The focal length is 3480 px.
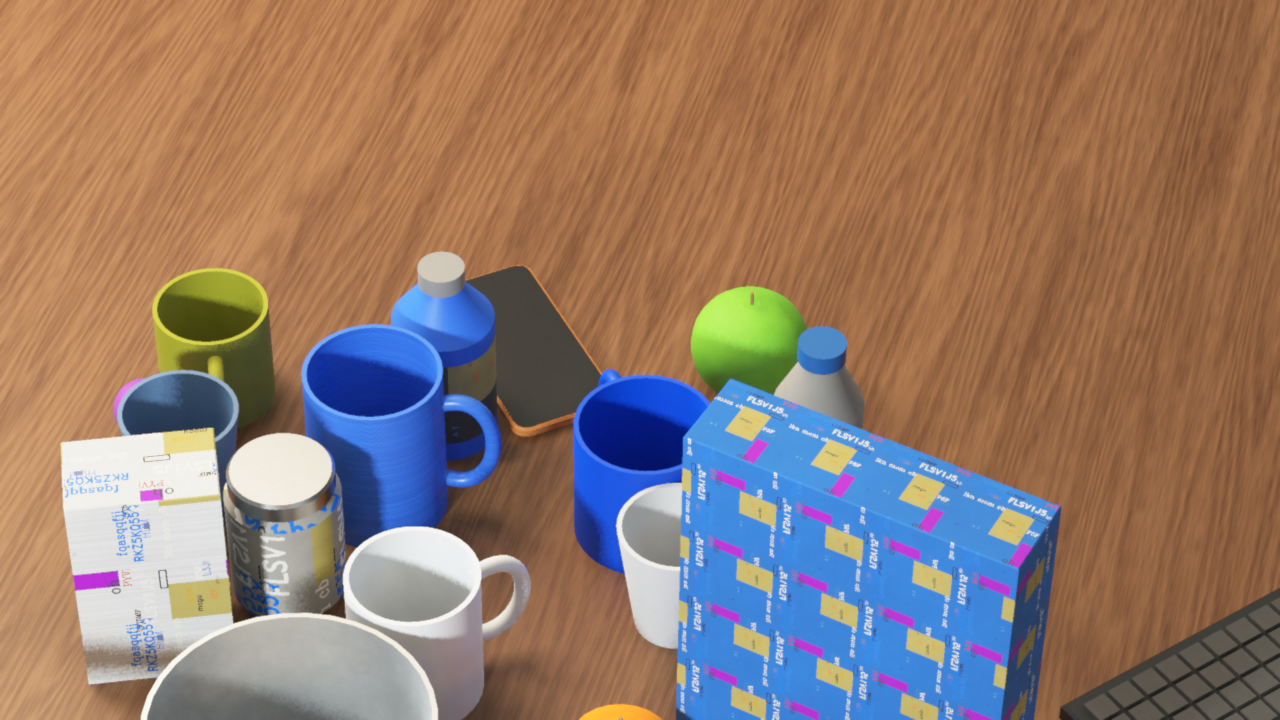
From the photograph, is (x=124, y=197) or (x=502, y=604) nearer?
(x=502, y=604)

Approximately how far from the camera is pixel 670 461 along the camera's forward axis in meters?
2.258

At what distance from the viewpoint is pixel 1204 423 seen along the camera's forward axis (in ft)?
7.605

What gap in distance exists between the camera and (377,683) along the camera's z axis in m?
2.068

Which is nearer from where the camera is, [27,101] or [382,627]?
[382,627]

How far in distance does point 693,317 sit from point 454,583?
1.141ft

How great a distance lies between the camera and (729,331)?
2282mm

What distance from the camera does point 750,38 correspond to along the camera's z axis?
262.2 cm

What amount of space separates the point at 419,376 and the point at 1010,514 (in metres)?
0.500

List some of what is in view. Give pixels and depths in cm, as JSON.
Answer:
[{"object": "phone", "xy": [534, 354], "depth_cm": 234.9}, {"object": "box", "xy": [145, 549], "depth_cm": 206.5}]

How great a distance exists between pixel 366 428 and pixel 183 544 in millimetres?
149

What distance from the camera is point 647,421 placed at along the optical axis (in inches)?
88.12

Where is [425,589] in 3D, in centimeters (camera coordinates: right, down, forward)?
(-13.2, 14.1, 213.9)

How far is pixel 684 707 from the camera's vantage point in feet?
6.734

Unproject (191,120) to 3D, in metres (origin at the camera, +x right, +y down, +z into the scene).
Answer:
(-0.328, -0.175, 2.543)

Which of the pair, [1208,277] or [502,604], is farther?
[1208,277]

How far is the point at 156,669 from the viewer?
7.008ft

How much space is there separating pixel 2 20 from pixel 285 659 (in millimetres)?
756
